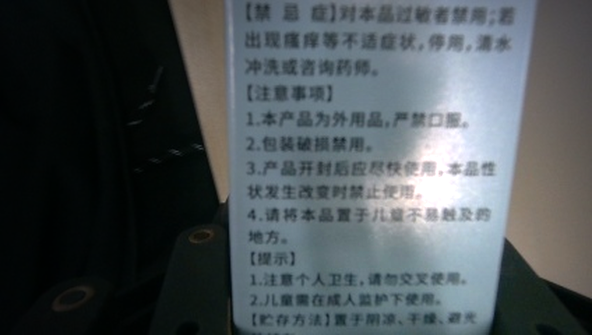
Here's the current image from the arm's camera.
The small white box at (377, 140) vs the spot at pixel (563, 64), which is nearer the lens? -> Looks like the small white box at (377, 140).
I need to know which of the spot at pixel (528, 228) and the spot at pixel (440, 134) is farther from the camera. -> It's the spot at pixel (528, 228).
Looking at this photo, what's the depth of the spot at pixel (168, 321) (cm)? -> Approximately 5.7 cm.
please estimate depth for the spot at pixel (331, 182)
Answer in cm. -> Close to 5.4 cm.
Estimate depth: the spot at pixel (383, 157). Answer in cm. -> About 5.3 cm from the camera.
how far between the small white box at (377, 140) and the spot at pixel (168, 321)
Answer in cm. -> 5.1 cm or so.
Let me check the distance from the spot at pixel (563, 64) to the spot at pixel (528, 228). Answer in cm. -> Close to 8.5 cm.
